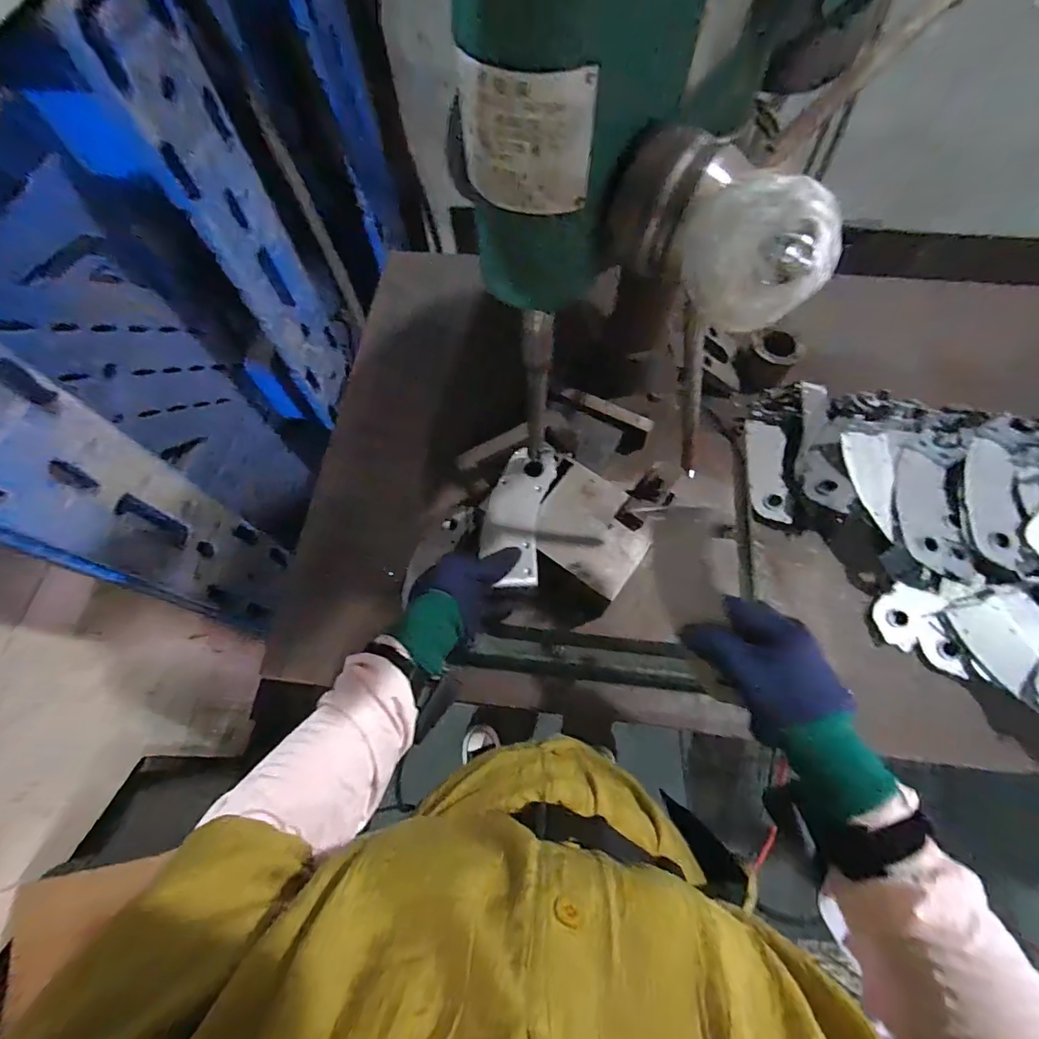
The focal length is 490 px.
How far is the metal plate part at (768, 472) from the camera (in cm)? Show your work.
Edge pixels: (763, 422), (771, 522)
True size ≈ 14.8 cm
Size in the image = √((771 - 763)² + (522 - 422)²) = 100 px
Distance from the camera = focal length × true size / size in the image = 490 × 14.8 / 100 = 72.5 cm
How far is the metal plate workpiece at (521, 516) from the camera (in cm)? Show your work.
Edge pixels: (525, 448), (501, 589)
True size ≈ 16.1 cm
Size in the image = √((525 - 501)² + (589 - 448)²) = 143 px
Distance from the camera = focal length × true size / size in the image = 490 × 16.1 / 143 = 55.2 cm
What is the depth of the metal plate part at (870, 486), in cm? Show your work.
Edge pixels: (861, 431), (891, 542)
True size ≈ 15.2 cm
Size in the image = √((891 - 861)² + (542 - 431)²) = 115 px
Distance from the camera = focal length × true size / size in the image = 490 × 15.2 / 115 = 64.8 cm
